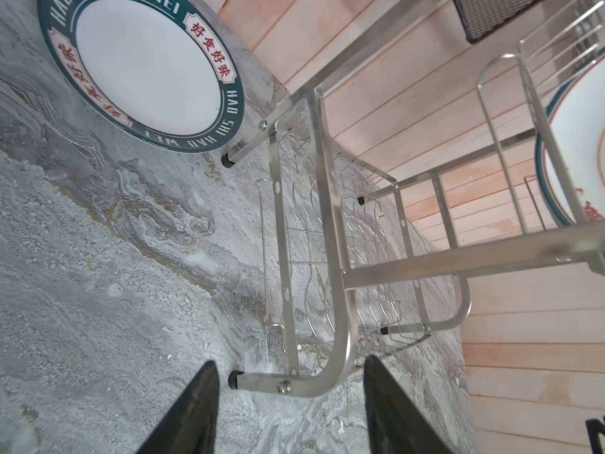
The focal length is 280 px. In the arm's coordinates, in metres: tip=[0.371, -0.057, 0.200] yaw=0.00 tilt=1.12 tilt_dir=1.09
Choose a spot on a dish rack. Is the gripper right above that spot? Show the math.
Dish rack: pixel (352, 280)
Going straight down, the gripper lands at: (127, 363)
Gap right in the picture ≈ 0.082 m
Gap up in the picture ≈ 0.047 m
Picture right, in the arm's axes = (cos(yaw), sin(yaw)) = (cos(0.00), sin(0.00)) = (1.000, 0.000)
Picture up, in the arm's axes = (-sin(yaw), cos(yaw)) = (0.000, 1.000)
Move = gap right · picture right + gap up · picture up = 0.082 · (1.000, 0.000) + 0.047 · (0.000, 1.000) = (0.082, 0.047) m
Target = tip + move = (0.371, -0.057) + (0.082, 0.047) = (0.453, -0.010) m
Distance to move = √(0.082² + 0.047²) = 0.095 m
Lined up (within 0.02 m)? 0.095 ≥ 0.02, so no
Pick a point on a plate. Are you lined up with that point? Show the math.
Plate: pixel (139, 51)
Going straight down, the gripper lands at: (127, 363)
Gap right in the picture ≈ -0.057 m, ignoring height (the point only appears right of the landing spot because of the viewpoint)
Gap up in the picture ≈ 0.280 m
Picture right, in the arm's axes = (cos(yaw), sin(yaw)) = (cos(0.00), sin(0.00)) = (1.000, 0.000)
Picture up, in the arm's axes = (-sin(yaw), cos(yaw)) = (0.000, 1.000)
Move = gap right · picture right + gap up · picture up = -0.057 · (1.000, 0.000) + 0.280 · (0.000, 1.000) = (-0.057, 0.280) m
Target = tip + move = (0.371, -0.057) + (-0.057, 0.280) = (0.314, 0.223) m
Distance to move = √((-0.057)² + 0.280²) = 0.286 m
Lined up (within 0.02 m)? 0.286 ≥ 0.02, so no
